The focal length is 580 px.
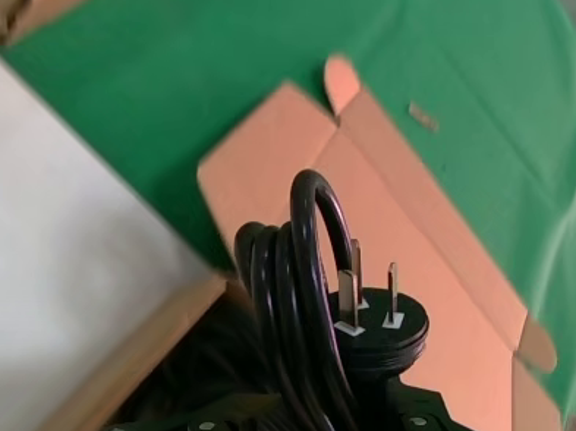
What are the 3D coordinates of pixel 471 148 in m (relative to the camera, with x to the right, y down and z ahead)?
(0.160, -0.058, 0.489)

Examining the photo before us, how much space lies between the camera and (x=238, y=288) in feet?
0.90

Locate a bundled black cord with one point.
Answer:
(307, 295)

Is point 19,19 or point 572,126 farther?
point 572,126

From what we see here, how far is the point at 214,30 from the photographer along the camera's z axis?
1.156ft

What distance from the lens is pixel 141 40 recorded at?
32.0cm

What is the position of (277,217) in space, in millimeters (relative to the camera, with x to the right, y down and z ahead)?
(-5, 1, 301)

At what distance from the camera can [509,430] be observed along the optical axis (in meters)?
0.40

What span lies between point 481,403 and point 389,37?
0.28 metres

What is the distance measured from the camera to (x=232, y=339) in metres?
0.28

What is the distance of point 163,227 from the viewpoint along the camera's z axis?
30.2 cm

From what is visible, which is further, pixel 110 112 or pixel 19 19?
pixel 110 112

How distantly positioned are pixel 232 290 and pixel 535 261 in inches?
13.52

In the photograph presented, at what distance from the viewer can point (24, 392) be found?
25.2 cm

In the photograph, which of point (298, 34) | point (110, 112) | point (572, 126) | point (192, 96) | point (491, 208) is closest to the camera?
point (110, 112)

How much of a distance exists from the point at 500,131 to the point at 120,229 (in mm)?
377

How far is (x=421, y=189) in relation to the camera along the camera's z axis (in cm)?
43.2

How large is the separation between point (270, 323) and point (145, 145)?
0.20 m
